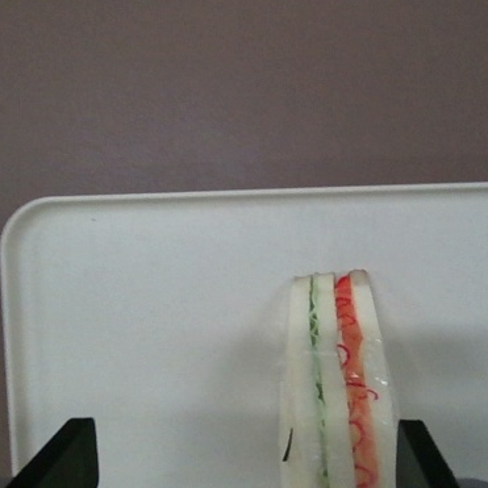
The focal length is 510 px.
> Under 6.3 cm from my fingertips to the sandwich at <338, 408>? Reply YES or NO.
NO
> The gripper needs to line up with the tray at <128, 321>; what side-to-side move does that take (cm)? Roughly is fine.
9 cm left.
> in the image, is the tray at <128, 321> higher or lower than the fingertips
Higher.
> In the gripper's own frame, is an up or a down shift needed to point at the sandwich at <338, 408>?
Down.
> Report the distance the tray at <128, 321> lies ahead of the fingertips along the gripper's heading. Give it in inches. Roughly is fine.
Approx. 6 in.
